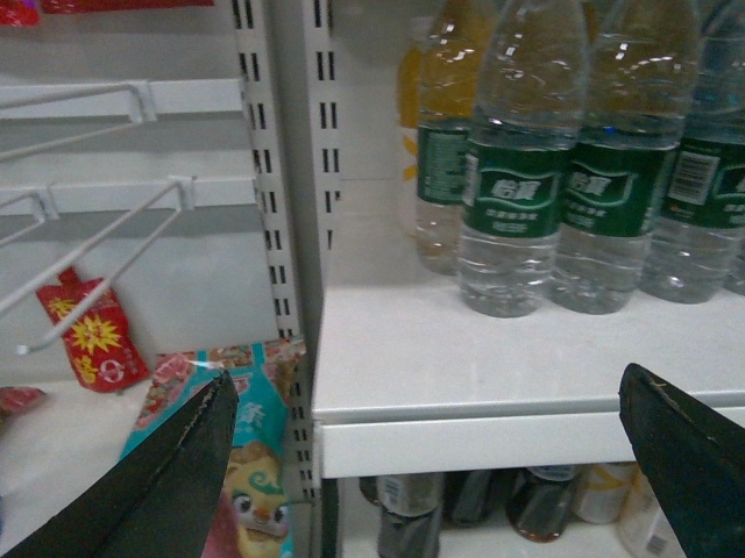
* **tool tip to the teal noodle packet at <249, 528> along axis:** 167 mm
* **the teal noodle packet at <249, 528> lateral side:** left
